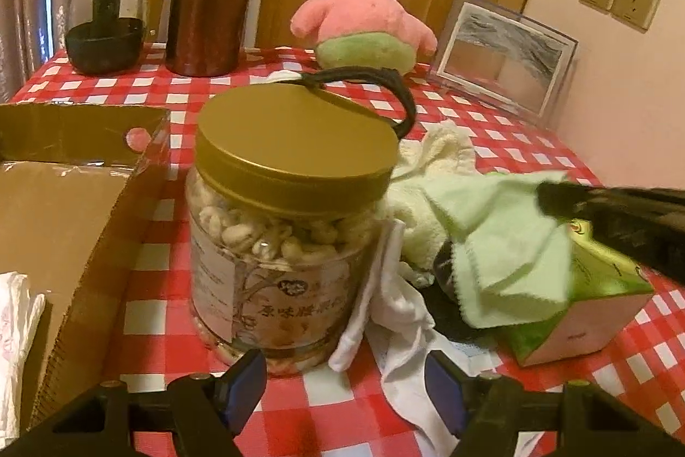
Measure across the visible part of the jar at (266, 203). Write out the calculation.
True size ≈ 9.0 cm
Opposite edges: (186, 178), (375, 237)
Size in pixels = √((375 - 186)² + (237 - 178)²) = 198 px
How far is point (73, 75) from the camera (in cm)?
44.1
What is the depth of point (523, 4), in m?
0.649
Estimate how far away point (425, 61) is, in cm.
62.3
